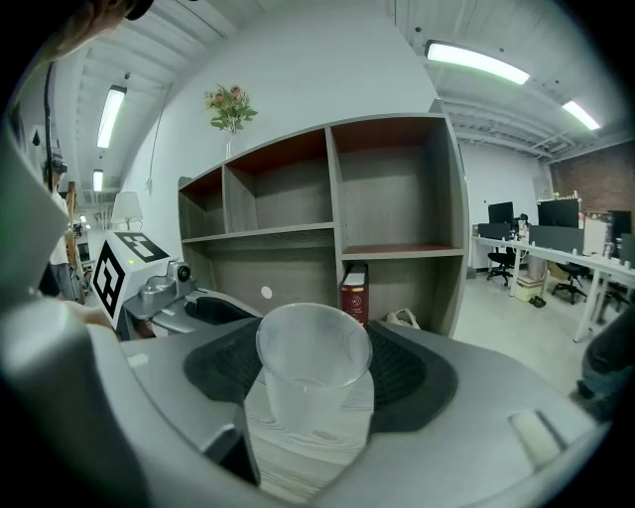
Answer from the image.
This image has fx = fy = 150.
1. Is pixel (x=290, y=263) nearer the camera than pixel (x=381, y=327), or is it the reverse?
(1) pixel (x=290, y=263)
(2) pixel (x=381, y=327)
2
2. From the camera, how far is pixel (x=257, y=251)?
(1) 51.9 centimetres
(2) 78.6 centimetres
1
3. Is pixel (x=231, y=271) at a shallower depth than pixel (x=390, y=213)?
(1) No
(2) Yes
1
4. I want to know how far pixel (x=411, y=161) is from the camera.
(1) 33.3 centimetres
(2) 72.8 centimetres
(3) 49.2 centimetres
1
